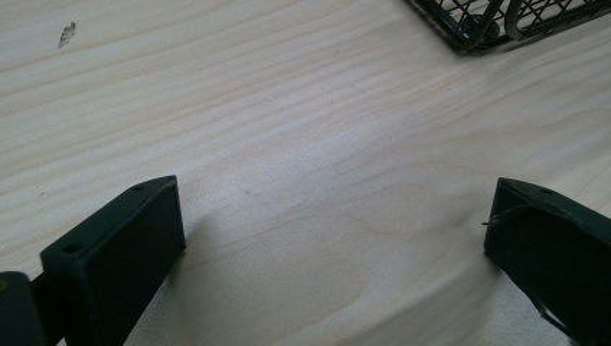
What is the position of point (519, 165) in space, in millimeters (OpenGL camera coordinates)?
(76, 3, -110)

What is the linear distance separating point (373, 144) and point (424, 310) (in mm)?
56

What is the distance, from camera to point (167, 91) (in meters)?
0.126

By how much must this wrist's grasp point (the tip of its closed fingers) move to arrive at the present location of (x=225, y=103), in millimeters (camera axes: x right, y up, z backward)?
(-41, 35, -10)

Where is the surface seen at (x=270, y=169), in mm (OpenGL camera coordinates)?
(-13, 1, -111)

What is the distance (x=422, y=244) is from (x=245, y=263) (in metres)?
0.056

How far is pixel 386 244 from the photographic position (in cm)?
9.9

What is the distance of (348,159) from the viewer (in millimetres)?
112

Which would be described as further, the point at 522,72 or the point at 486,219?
the point at 522,72

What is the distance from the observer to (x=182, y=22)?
5.64 inches

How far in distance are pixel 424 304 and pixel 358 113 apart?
70mm

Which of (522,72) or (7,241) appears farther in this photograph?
(522,72)

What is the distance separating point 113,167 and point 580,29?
201mm

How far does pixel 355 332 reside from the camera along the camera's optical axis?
0.290 ft

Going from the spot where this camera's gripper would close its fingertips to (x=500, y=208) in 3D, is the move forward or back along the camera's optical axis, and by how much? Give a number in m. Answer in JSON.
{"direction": "back", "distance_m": 0.037}

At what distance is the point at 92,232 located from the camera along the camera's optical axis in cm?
6.0

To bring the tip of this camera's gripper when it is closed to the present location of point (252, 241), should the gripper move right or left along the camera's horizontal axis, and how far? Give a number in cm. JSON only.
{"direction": "left", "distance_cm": 2.6}

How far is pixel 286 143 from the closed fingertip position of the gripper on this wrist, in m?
0.025

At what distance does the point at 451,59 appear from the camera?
131mm

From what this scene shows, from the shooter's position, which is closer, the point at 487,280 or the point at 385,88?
the point at 487,280

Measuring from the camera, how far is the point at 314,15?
14.4 cm

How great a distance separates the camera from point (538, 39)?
13.5 centimetres

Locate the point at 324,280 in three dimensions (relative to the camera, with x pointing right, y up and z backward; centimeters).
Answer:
(0.6, -3.2, -9.5)

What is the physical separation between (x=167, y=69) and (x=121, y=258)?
0.093 metres

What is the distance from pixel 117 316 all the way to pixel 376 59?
0.124 metres
